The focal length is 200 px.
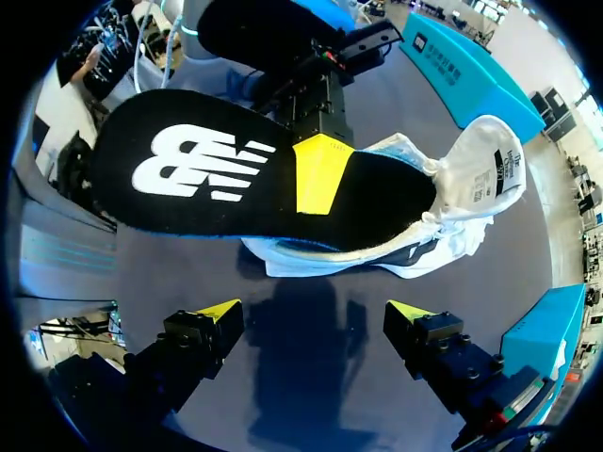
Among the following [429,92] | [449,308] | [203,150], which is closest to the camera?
[203,150]

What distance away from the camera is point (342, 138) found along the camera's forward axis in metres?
0.09

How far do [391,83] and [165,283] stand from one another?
1.695 ft

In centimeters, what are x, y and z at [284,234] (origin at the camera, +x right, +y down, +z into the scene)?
(-1.3, 0.1, 8.4)

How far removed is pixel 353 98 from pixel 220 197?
31.8 centimetres

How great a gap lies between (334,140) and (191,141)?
61 millimetres

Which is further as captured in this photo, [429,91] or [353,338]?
[429,91]

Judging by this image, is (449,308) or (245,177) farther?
(449,308)

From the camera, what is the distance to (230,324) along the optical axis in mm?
87

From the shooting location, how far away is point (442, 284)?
0.701 feet

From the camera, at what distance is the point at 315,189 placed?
0.09 m

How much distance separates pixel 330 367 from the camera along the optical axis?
0.19 meters

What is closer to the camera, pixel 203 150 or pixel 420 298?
pixel 203 150

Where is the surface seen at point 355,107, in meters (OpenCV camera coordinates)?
(0.066, -0.199, 0.269)

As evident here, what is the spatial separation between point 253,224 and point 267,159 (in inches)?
1.05

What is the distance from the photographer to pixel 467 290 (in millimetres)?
212

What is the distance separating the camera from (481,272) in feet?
0.72

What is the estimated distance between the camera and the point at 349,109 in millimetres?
267

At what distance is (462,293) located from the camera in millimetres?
211

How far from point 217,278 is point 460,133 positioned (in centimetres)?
47.5

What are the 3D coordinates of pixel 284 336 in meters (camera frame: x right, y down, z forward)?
(-0.034, 0.116, 0.195)

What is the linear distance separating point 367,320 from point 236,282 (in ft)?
0.51

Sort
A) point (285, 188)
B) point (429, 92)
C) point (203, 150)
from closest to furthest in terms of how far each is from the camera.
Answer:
point (203, 150)
point (285, 188)
point (429, 92)
